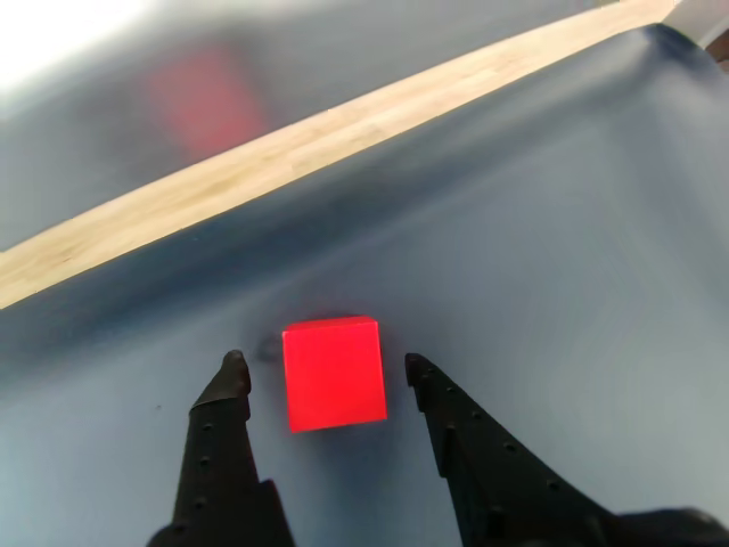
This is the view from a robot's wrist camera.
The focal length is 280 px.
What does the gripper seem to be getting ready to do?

Pick up a red cube

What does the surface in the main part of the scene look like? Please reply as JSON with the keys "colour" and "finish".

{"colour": "dark blue-grey", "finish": "smooth"}

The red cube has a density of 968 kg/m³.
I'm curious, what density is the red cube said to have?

968 kg/m³

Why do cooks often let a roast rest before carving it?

Resting helps the meat hold on to its juices when it is cut.

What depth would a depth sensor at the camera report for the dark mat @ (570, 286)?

13.8 cm

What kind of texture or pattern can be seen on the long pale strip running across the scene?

Light wood grain

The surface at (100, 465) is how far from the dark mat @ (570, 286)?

23.1 cm

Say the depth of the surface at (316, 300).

13.3 cm

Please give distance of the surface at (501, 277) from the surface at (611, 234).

6.1 cm

